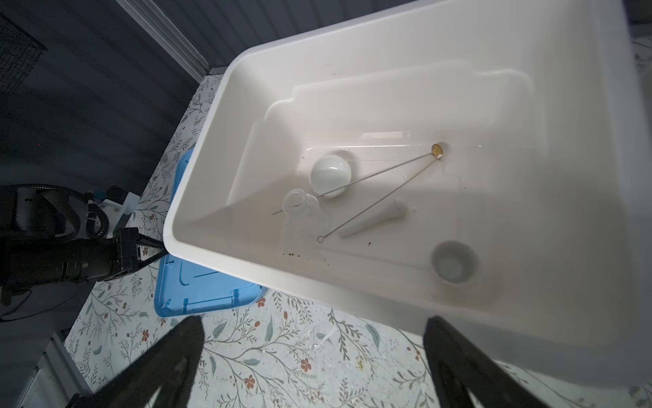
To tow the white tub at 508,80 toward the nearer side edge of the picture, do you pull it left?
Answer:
no
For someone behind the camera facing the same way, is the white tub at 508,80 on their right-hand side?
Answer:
yes
